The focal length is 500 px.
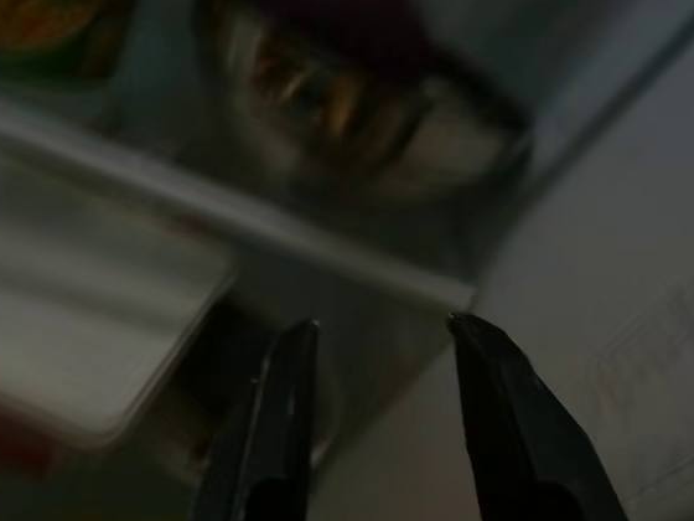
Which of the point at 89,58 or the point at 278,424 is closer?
the point at 278,424

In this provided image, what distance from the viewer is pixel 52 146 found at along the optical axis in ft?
0.63

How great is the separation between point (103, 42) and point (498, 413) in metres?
0.22

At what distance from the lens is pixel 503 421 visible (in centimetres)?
7.7

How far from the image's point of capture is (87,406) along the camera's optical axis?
0.21m

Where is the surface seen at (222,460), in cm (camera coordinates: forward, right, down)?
(7.1, -1.7, 2.8)

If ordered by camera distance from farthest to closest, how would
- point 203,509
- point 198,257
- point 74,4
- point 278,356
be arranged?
point 198,257 → point 74,4 → point 278,356 → point 203,509

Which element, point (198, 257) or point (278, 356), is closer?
point (278, 356)

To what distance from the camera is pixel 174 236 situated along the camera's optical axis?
0.30 metres

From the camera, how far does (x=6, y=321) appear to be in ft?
0.73

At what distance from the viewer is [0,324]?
0.22 m

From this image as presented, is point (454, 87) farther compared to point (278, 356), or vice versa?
point (454, 87)

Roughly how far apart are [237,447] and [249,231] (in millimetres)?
148

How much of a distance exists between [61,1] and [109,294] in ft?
0.44

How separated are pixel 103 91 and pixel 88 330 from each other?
0.11m

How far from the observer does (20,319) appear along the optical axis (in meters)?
0.23

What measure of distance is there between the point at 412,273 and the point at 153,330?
0.442ft

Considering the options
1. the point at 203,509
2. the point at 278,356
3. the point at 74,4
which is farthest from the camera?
the point at 74,4

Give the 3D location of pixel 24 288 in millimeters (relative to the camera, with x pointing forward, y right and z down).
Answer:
(237, -154, 13)

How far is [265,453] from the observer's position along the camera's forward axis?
2.77 inches

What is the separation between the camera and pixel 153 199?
0.680 feet

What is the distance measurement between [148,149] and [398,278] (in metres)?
0.12

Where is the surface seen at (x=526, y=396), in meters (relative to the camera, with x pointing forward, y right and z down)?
(0.079, 0.028, 0.021)
